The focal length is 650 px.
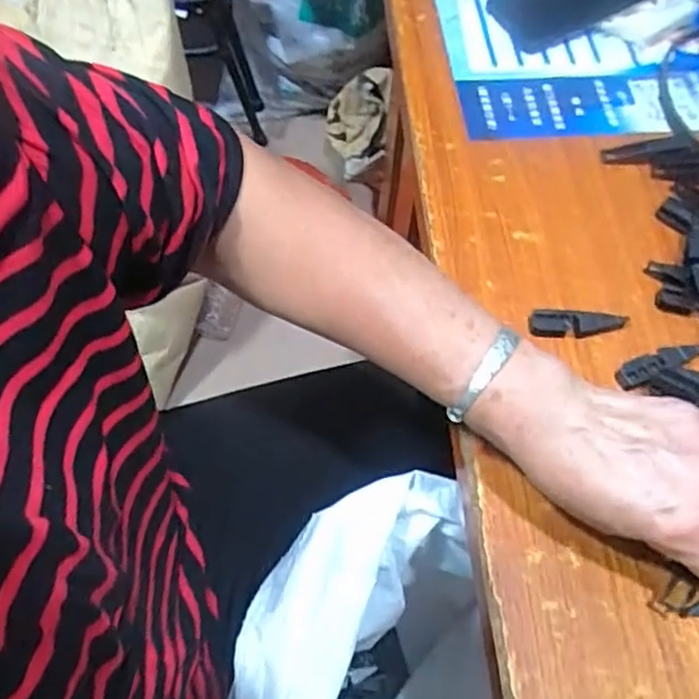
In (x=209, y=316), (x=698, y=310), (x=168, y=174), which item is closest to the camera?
(x=168, y=174)

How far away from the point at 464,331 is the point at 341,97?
0.89 meters

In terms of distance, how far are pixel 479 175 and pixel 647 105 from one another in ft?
0.59

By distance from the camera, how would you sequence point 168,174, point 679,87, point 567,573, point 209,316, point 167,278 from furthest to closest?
point 209,316, point 679,87, point 567,573, point 167,278, point 168,174

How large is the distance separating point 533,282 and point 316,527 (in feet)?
0.78

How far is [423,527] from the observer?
490 mm

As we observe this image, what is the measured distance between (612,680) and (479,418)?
0.516ft

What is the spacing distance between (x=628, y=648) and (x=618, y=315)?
0.21 meters

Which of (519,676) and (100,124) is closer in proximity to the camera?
(100,124)

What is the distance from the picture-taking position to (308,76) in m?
1.24

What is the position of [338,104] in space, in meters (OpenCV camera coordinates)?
(-0.019, -0.427, 1.138)

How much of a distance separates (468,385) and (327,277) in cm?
9.1

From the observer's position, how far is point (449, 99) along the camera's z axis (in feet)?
1.80

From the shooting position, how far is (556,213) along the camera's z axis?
503 millimetres

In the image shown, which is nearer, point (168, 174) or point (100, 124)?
point (100, 124)

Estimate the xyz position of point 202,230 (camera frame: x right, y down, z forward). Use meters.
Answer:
(-0.071, -0.058, 0.315)

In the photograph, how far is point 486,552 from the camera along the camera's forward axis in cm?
37.5

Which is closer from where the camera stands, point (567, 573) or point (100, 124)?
point (100, 124)

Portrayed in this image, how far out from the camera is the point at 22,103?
9.03 inches

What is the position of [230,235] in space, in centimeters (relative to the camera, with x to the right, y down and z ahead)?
(-5.9, -5.7, 32.5)

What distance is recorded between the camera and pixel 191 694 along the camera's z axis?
397 mm

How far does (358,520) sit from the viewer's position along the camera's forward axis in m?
0.47

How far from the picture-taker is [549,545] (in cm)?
38.2
